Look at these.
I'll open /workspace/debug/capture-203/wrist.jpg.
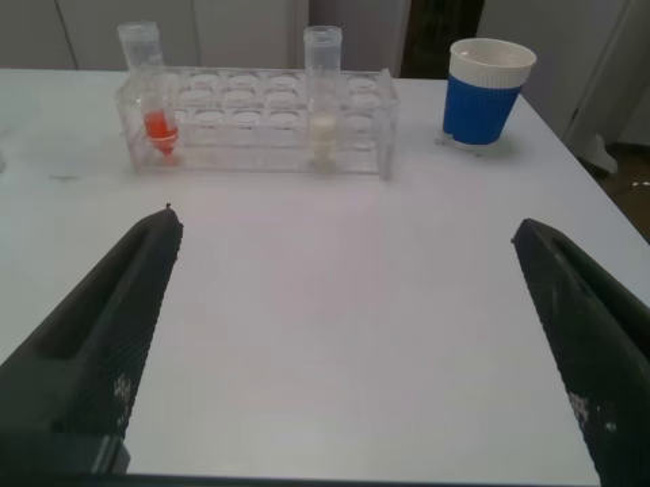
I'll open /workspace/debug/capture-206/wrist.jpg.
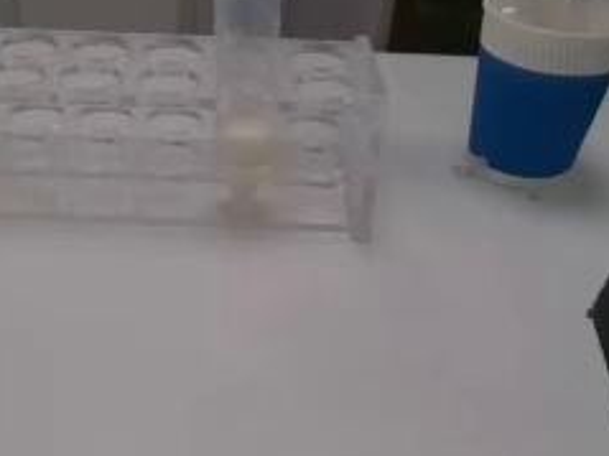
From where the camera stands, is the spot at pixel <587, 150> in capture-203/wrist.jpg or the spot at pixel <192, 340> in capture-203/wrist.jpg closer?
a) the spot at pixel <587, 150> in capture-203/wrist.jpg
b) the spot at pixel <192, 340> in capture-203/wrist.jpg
b
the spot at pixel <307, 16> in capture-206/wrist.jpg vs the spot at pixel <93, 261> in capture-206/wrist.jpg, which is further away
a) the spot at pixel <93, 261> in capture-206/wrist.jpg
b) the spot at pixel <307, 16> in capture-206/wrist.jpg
b
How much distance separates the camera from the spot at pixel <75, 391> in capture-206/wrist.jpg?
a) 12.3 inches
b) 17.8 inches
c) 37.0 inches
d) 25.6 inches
a
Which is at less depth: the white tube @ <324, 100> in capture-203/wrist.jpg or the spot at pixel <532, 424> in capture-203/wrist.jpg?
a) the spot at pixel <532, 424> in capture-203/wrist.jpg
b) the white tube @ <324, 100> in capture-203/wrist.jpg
a
